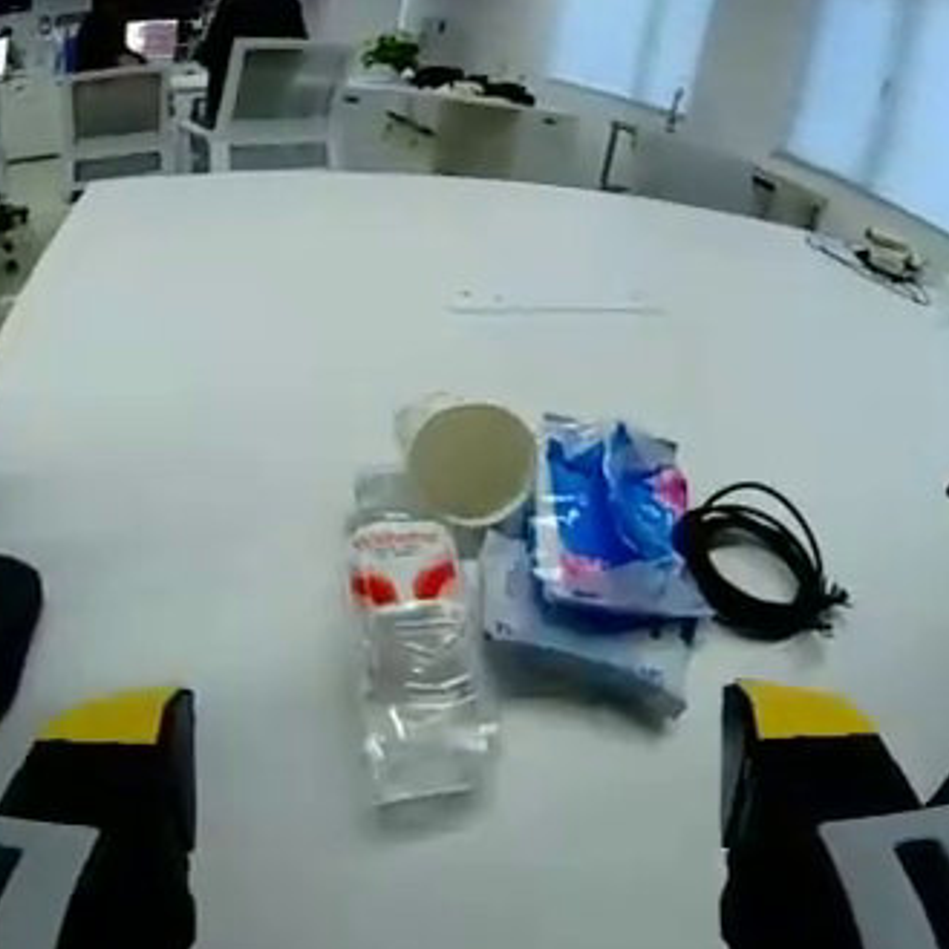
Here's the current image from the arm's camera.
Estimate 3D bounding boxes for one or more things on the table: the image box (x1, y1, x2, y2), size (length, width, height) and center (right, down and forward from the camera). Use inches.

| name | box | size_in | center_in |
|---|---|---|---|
| clear plastic bottle | [349, 470, 496, 805] | [6.1, 2.0, 2.2] | [-1.3, 2.5, 10.5] |

